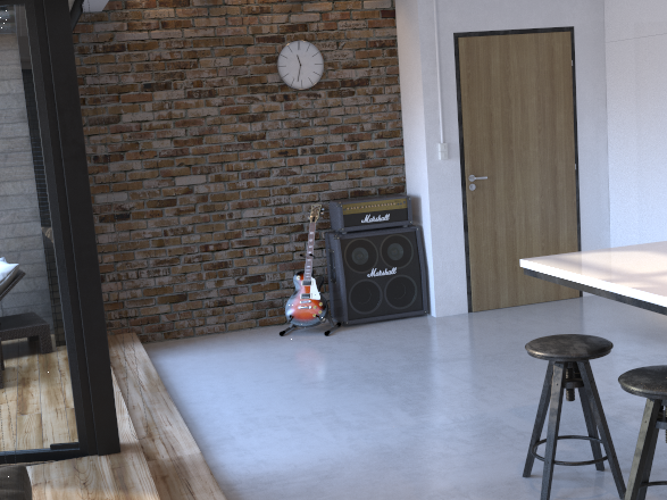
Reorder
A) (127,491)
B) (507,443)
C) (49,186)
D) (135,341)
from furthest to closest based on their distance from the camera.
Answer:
(135,341) > (507,443) > (49,186) > (127,491)

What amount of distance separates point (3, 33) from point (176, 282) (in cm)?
353

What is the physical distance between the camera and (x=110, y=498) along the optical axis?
3.95m

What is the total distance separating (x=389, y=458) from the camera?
473 centimetres

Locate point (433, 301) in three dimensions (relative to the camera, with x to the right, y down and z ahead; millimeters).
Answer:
(772, 400, 7756)

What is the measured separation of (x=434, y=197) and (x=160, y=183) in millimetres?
2048

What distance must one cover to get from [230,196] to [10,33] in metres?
3.46

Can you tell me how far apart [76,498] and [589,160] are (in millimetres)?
5299

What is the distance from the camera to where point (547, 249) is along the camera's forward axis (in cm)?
794

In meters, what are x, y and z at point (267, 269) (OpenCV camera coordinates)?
(-0.51, 0.15, 7.79)

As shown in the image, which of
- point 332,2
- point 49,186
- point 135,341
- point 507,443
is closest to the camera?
point 49,186

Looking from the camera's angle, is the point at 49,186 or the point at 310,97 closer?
the point at 49,186

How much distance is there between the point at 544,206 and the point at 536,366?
2.09m

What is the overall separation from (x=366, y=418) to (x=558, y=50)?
376 cm

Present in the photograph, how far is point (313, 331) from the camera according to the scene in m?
7.59

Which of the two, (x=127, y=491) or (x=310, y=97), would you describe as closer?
(x=127, y=491)

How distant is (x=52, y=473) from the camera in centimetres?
429

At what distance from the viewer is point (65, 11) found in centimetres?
422

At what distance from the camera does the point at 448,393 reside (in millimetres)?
5706

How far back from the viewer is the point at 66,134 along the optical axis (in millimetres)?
4273

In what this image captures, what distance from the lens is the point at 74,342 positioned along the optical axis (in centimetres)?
442

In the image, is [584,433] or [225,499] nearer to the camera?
[225,499]

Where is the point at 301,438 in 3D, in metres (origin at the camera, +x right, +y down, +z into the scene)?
(-0.16, 0.96, 5.13)
